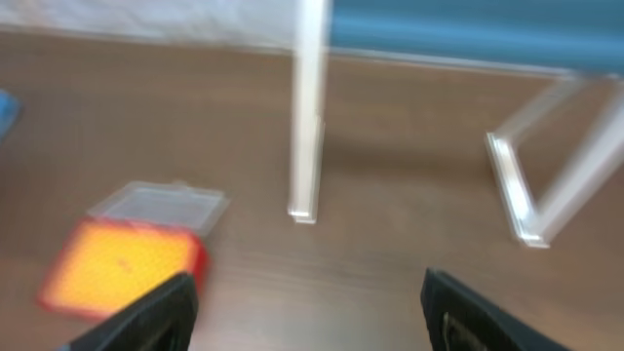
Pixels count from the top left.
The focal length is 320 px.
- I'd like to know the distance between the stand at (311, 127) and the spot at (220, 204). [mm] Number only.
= 179
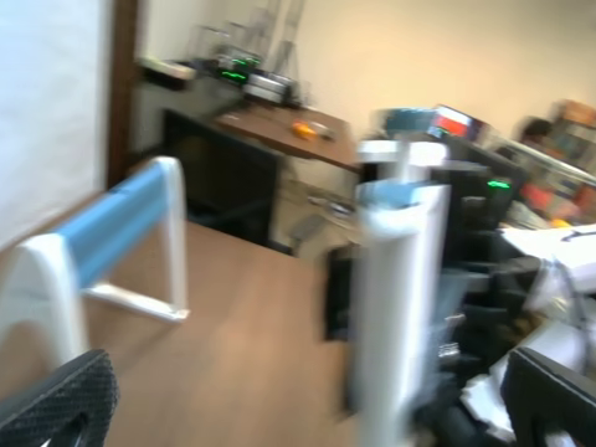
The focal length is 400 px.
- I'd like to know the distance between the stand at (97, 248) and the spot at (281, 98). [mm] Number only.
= 2538
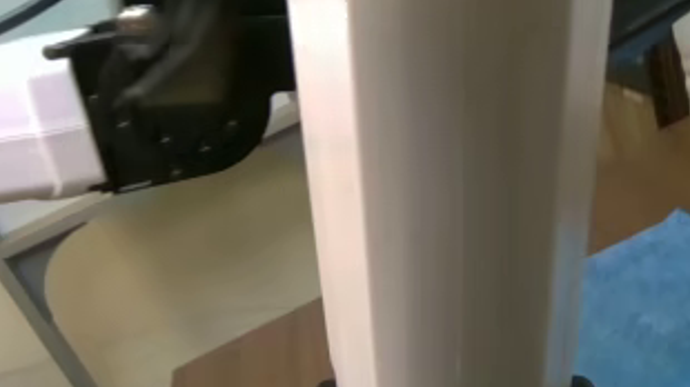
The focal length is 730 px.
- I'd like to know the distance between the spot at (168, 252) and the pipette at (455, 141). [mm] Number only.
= 1568
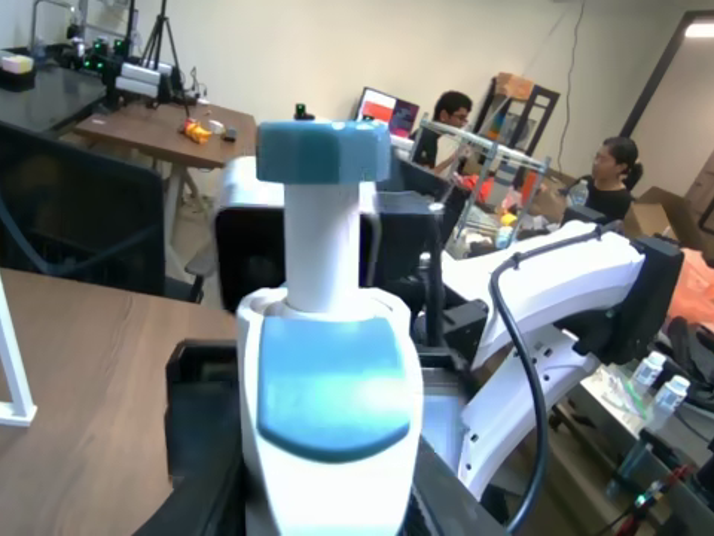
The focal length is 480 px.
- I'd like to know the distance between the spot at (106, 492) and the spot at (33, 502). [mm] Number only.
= 74
